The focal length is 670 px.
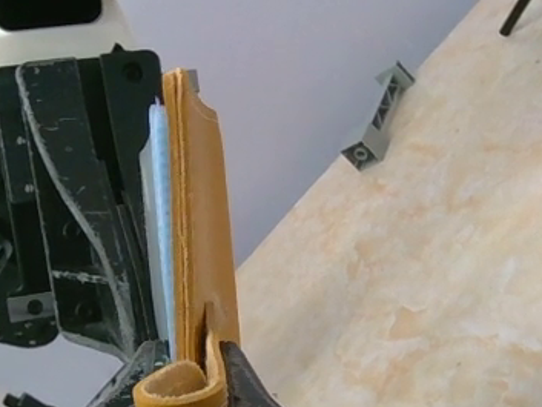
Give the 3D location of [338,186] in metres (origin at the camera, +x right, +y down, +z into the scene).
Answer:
(0.070, -0.017, 0.722)

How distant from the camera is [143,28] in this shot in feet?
2.421

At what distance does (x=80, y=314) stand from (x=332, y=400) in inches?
11.01

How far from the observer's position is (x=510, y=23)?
649 millimetres

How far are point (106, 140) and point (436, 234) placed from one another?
34.6 cm

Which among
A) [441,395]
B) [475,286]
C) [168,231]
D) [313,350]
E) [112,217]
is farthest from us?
[313,350]

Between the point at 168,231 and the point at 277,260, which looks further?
the point at 277,260

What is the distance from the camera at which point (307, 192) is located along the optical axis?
2.537 ft

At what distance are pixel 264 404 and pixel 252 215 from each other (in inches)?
28.06

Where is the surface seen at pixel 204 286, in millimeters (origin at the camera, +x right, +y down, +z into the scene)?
(-11, 14, 113)

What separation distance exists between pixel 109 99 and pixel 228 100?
549mm

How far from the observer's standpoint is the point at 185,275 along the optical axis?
108mm

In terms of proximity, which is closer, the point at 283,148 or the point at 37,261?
the point at 37,261

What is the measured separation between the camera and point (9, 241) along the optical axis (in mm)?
338

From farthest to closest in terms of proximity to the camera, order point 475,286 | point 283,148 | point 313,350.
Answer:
point 283,148
point 313,350
point 475,286

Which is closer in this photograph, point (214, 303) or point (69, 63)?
point (214, 303)

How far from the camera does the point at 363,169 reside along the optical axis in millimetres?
701

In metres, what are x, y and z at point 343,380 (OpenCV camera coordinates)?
(0.051, 0.127, 0.476)

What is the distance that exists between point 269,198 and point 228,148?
8.0 cm

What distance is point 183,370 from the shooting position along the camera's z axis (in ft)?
0.303

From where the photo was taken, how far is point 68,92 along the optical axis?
0.233 metres

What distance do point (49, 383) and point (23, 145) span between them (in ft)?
2.104

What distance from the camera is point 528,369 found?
1.184ft
